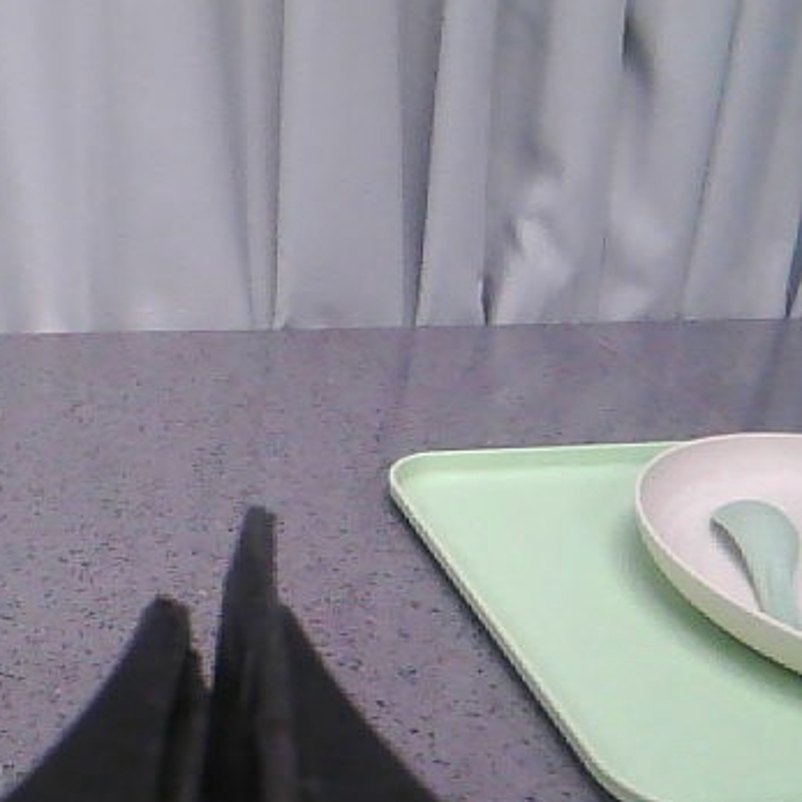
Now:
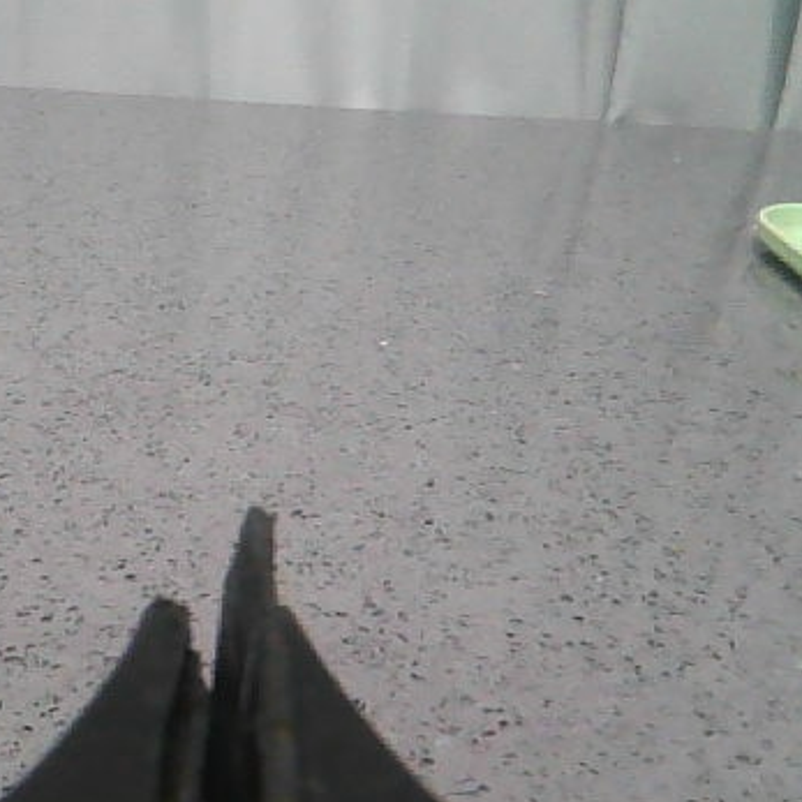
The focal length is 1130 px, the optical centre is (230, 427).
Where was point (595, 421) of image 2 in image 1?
hidden
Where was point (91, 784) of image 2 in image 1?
on the gripper
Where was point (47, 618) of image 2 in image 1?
out of view
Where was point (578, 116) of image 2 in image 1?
[248, 327]
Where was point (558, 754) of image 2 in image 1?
out of view
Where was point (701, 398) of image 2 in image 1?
hidden
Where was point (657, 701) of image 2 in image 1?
out of view
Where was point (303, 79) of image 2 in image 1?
out of view
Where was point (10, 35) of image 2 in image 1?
out of view
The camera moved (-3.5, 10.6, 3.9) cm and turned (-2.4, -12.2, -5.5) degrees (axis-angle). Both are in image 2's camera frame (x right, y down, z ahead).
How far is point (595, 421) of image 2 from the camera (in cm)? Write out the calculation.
Same point in image 1: hidden, so can't triangulate
Depth ≈ 34.4 cm
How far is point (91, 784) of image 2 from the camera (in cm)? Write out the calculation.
Same point in image 1: it moves with the camera, so can't triangulate
Depth ≈ 8.1 cm
